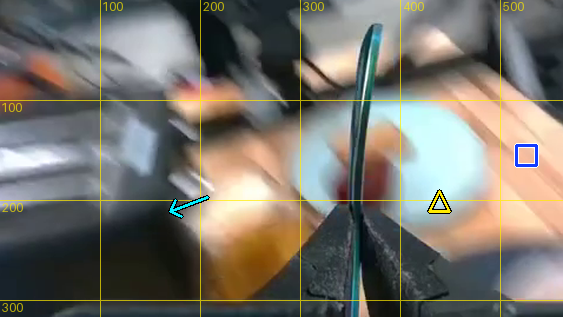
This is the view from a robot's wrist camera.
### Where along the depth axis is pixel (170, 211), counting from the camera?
0.345m

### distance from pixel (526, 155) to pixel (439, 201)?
0.155m

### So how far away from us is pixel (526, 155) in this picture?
0.493m

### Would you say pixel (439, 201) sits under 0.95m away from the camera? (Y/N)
Y

